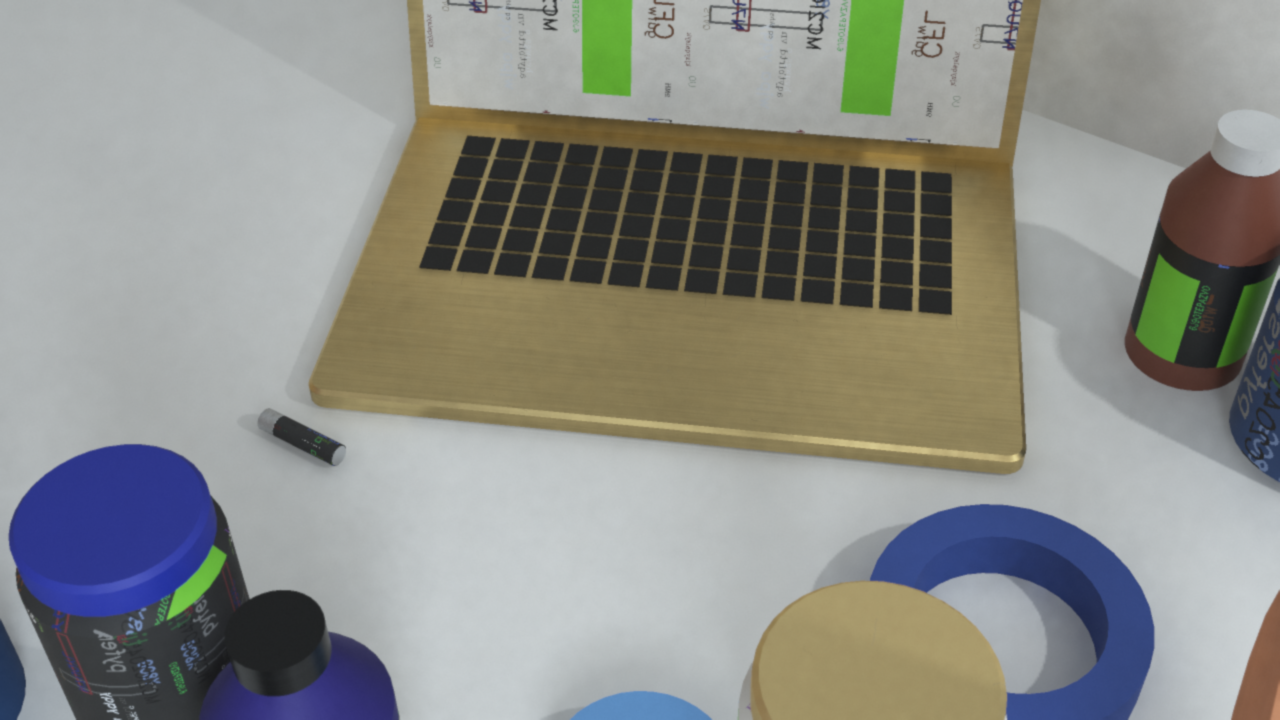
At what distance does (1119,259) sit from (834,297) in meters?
0.156

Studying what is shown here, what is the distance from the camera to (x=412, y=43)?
855 millimetres

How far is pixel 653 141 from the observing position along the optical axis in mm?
863

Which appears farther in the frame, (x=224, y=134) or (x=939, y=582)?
(x=224, y=134)

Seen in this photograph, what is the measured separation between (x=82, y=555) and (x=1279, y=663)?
342 millimetres

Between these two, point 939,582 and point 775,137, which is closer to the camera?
point 939,582

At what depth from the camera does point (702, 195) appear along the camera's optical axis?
32.62 inches

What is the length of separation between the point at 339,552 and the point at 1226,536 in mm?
380

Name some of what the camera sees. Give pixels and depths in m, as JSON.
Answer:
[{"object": "jar", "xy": [128, 581], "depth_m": 0.480}, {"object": "battery", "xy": [301, 437], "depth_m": 0.709}]

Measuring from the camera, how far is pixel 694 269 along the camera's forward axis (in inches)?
30.90

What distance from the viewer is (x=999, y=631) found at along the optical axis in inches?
25.29

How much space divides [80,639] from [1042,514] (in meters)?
0.379

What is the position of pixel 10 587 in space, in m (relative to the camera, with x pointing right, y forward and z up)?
(-0.264, 0.662, -0.095)

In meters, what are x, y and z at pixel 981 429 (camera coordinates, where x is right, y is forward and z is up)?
(0.153, 0.707, -0.031)

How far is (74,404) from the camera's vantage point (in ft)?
2.423

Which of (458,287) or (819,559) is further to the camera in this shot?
(458,287)

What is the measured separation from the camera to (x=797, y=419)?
2.336ft

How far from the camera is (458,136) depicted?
86.8 centimetres
